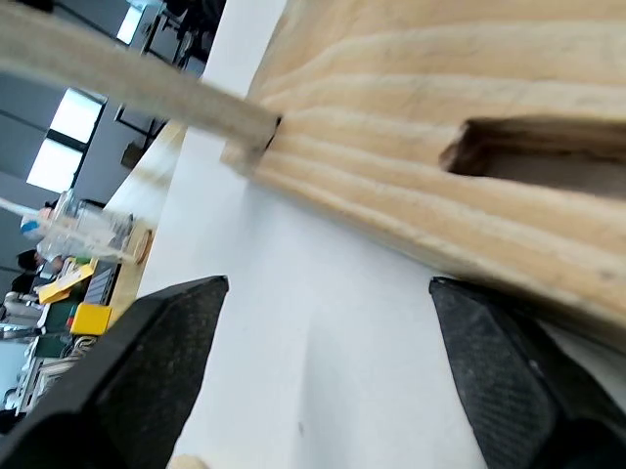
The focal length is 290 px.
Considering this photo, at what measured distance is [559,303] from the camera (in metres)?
0.06

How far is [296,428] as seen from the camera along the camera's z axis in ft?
0.42

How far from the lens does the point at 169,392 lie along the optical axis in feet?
0.22

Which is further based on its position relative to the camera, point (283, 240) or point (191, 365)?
point (283, 240)

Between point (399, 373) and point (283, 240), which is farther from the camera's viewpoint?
point (283, 240)

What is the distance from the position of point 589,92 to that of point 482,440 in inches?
3.13

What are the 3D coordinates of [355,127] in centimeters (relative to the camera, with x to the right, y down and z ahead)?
(1.2, -4.6, 10.6)

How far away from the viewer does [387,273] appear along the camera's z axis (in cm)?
11.2

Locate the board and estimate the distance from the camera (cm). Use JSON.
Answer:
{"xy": [440, 128], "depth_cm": 7.8}

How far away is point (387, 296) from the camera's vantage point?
11.1 centimetres

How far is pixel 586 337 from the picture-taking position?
6.9cm

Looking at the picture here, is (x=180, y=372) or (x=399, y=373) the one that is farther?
(x=399, y=373)

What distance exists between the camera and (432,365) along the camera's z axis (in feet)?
0.31

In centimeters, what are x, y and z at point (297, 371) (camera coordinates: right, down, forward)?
(-1.1, 5.3, 13.7)

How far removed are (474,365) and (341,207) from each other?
2.41 inches

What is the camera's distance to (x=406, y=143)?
85 mm

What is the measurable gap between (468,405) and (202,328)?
7.3 centimetres

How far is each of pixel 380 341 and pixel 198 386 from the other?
0.06m
